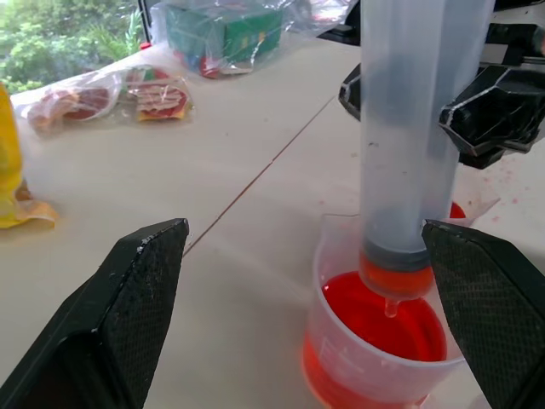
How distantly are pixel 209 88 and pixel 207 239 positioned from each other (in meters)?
0.323

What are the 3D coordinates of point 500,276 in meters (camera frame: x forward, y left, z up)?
(0.066, -0.045, -0.014)

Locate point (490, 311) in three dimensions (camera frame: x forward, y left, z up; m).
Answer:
(0.069, -0.045, -0.022)

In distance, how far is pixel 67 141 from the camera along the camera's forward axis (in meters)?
0.425

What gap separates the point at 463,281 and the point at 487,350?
0.051ft

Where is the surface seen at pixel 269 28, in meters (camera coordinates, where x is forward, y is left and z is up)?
(0.578, 0.007, 0.307)

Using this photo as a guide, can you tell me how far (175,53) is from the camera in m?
0.585

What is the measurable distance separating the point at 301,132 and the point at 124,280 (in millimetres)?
425

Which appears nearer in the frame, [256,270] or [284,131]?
[256,270]

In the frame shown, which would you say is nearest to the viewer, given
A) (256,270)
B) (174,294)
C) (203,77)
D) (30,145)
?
(174,294)

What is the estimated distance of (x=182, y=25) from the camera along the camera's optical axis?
53.8cm

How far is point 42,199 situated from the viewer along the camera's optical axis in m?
0.349

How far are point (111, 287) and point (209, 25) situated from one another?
0.531 meters

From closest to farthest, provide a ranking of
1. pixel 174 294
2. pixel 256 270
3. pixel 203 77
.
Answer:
pixel 174 294, pixel 256 270, pixel 203 77

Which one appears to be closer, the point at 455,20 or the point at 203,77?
the point at 455,20

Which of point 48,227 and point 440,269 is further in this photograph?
point 48,227

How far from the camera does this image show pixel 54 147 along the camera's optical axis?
0.413 metres

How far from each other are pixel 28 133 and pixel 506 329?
0.529m

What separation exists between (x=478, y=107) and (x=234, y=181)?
0.991 feet

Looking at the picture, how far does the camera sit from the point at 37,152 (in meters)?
0.405

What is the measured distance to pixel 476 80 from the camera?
10.3 cm

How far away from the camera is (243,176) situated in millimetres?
389

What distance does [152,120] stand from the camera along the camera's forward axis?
0.468m
